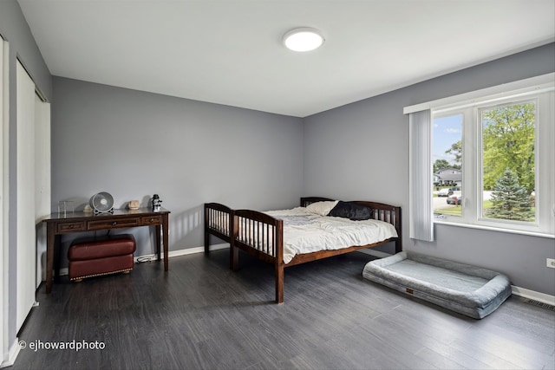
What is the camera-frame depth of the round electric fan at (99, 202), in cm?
325.8
